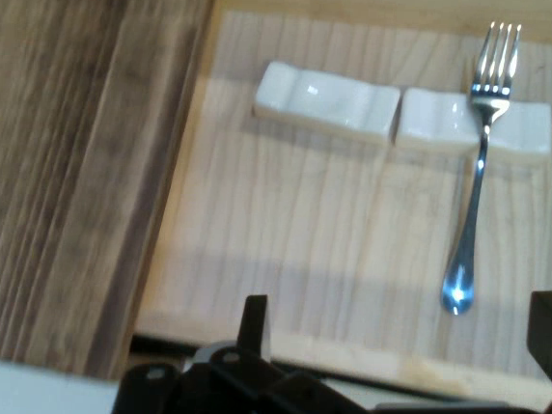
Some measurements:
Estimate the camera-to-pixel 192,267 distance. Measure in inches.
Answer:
17.0 inches
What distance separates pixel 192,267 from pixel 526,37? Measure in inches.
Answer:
12.1 inches
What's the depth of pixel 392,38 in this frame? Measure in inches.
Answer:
18.3 inches
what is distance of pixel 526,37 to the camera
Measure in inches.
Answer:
17.5 inches
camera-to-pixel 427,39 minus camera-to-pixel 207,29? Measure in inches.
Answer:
3.4 inches
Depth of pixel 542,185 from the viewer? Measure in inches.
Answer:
16.5 inches
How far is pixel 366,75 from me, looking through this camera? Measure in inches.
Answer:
18.0 inches
